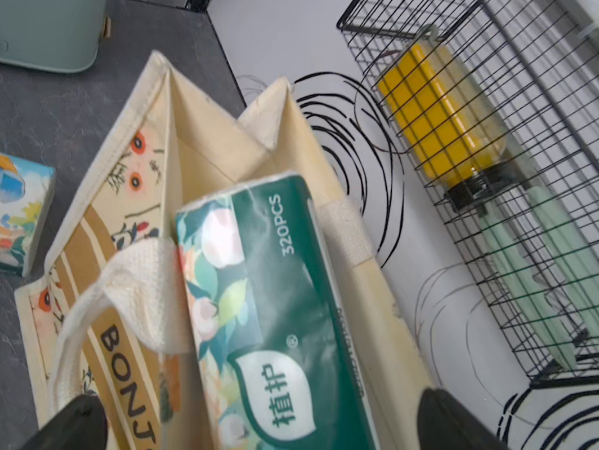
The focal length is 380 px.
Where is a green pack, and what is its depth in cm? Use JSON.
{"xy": [285, 396], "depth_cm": 12.5}
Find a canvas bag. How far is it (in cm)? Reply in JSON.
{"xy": [177, 151], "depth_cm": 15.9}
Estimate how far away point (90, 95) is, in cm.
50.7
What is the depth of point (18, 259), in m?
0.338
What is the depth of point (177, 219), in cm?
14.4
